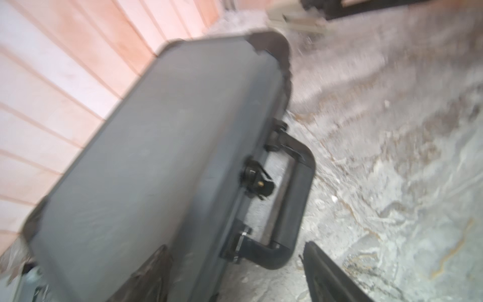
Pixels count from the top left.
Q: How far forward is the black carry handle at (270, 256), measured from the fingertips along where the gripper points?
A: Projected onto the approach axis, the distance from the fingertips to the black carry handle at (270, 256) comes to 4.2 centimetres.
Q: need to line up on the black carry handle at (270, 256), how much each way
A: To point right at the black carry handle at (270, 256), I need to shift 3.2 centimetres to the right and 6.8 centimetres down.
Q: The dark grey case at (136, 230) sideways from the fingers: how far?
A: The TCP must translate sideways to align with the dark grey case, by 8.0 centimetres to the left.
Q: How far must the jaws travel forward to reach the level of the dark grey case?
A: Along the gripper's pointing direction, the dark grey case lies ahead of the fingertips by 3.2 centimetres.
